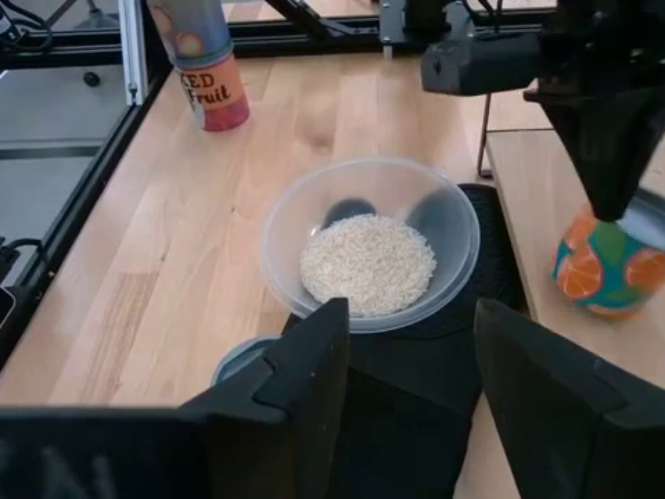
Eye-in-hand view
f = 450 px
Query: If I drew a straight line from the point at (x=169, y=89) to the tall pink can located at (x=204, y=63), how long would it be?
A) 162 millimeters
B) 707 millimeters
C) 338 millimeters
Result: A
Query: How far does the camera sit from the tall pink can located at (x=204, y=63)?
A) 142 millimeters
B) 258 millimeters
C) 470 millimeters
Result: C
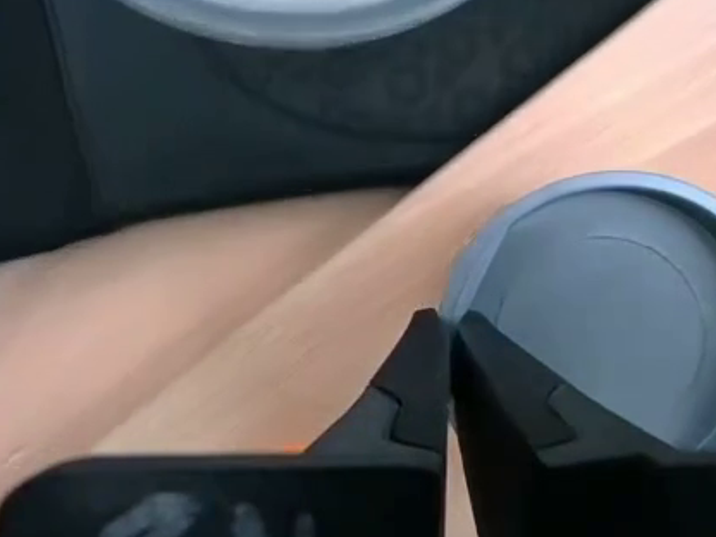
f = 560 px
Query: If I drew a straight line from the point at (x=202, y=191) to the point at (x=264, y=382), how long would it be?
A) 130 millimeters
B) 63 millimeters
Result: B
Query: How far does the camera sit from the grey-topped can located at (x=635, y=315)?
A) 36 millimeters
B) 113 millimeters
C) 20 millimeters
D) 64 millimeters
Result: B
